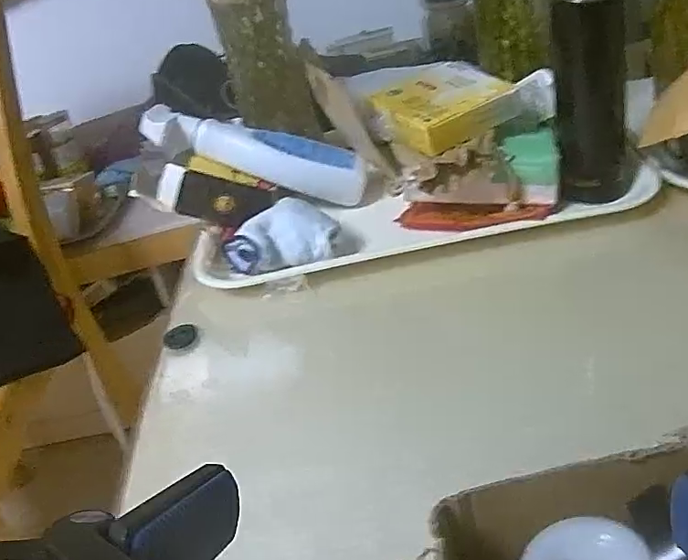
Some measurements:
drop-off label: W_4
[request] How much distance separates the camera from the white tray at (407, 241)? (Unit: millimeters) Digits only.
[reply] 582
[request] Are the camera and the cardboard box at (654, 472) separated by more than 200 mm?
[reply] Yes.
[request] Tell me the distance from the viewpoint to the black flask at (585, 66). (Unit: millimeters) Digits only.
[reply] 514
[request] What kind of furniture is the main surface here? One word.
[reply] Table
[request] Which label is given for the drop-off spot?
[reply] W_4
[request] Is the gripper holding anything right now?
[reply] No, it doesn't appear to be holding anything.
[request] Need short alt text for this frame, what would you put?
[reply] Cluttered white tray on a beige table
